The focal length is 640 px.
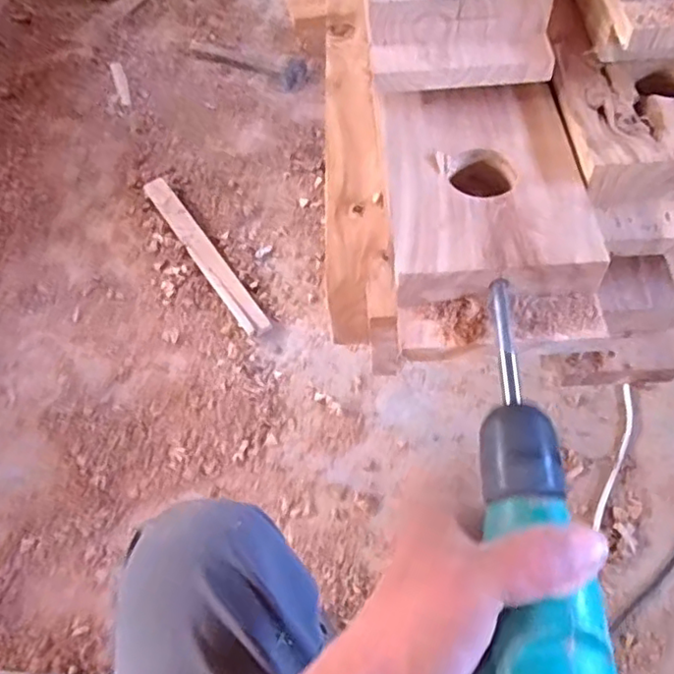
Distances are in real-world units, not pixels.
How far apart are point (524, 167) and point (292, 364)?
736 mm

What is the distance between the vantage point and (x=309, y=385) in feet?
3.490

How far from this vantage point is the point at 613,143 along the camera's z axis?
388 millimetres

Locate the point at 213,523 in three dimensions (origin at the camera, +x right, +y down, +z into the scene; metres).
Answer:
(-0.086, 0.129, 0.445)

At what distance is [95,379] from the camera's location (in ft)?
3.613

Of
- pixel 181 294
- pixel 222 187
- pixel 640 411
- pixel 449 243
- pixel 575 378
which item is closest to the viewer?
pixel 449 243

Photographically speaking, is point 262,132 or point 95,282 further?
point 262,132

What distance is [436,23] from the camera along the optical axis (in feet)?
1.400

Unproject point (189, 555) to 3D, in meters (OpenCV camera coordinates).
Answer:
(-0.100, 0.148, 0.433)

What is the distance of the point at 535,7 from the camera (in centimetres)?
42.1

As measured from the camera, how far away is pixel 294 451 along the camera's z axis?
99.7 cm

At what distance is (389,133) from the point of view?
16.77 inches

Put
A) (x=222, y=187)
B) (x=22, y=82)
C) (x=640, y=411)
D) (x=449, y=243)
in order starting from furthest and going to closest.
1. (x=22, y=82)
2. (x=222, y=187)
3. (x=640, y=411)
4. (x=449, y=243)

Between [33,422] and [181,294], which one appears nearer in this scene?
[33,422]

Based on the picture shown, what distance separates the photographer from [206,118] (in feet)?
4.816

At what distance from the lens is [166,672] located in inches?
16.00

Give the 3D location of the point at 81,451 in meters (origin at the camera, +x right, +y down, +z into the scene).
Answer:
(-0.406, 0.182, 1.017)

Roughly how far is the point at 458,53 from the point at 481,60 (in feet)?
0.057

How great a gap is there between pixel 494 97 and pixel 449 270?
16.1cm

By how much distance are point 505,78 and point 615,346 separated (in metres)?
0.193

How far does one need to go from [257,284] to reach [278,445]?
33.0 cm

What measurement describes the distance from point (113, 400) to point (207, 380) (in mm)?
162
